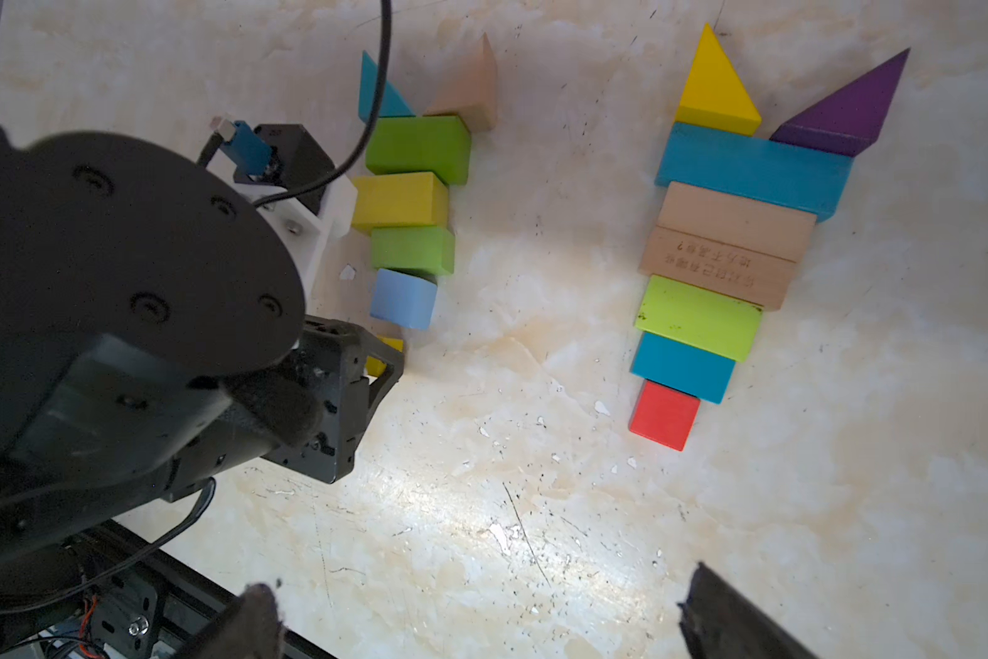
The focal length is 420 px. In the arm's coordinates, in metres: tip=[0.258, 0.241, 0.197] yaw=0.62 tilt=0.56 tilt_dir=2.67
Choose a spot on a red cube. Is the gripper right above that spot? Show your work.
Red cube: pixel (665, 416)
Spot straight below the gripper: (563, 457)
Gap right in the image ~ 0.058 m
Gap up in the image ~ 0.028 m
Image right, in the arm's axes = (cos(yaw), sin(yaw)) = (cos(0.62), sin(0.62)) = (0.814, 0.581)
Image up, in the arm's axes = (-sin(yaw), cos(yaw)) = (-0.581, 0.814)
Move = gap right * image right + gap up * image up = 0.058 * (0.814, 0.581) + 0.028 * (-0.581, 0.814) = (0.031, 0.056) m
Target = tip + move = (0.258, 0.241) + (0.031, 0.056) = (0.289, 0.297) m
Length of the move = sqrt(0.031**2 + 0.056**2) = 0.064 m
Lined up (within 0.02 m)? 0.064 >= 0.02, so no
